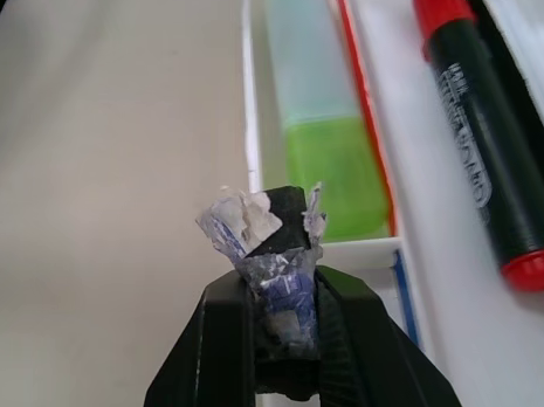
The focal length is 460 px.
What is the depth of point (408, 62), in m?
0.181
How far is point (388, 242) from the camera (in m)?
0.131
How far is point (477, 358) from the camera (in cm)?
12.6
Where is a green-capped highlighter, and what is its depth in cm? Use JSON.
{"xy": [326, 144], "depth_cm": 14.8}
